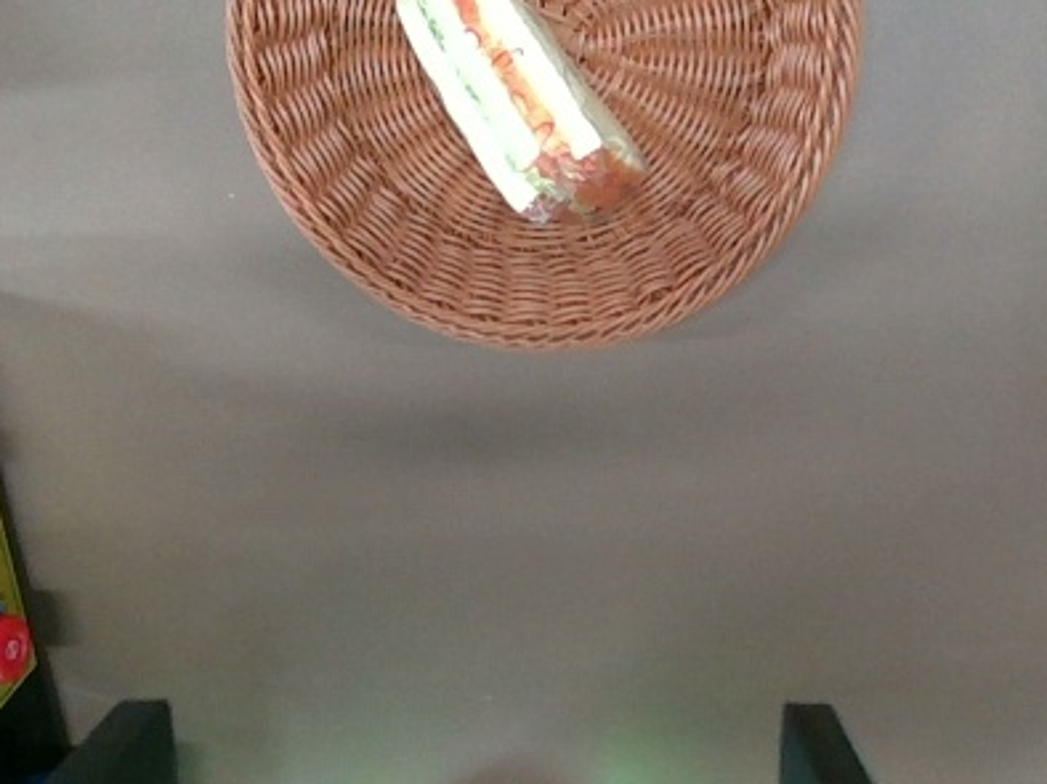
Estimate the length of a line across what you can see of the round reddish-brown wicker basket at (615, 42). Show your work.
Physical size ~ 29.0 cm
Edges: (229, 42), (856, 42)
Apparent size = 856 - 229 = 627 px
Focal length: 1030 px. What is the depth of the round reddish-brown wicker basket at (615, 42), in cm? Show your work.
Distance from the camera = focal length * physical size / apparent size = 1030 * 29.0 / 627 = 47.6 cm
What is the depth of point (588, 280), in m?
0.543
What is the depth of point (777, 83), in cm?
50.7
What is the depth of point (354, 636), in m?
0.667
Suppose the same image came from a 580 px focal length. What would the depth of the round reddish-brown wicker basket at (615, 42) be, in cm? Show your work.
Distance from the camera = focal length * physical size / apparent size = 580 * 29.0 / 627 = 26.8 cm
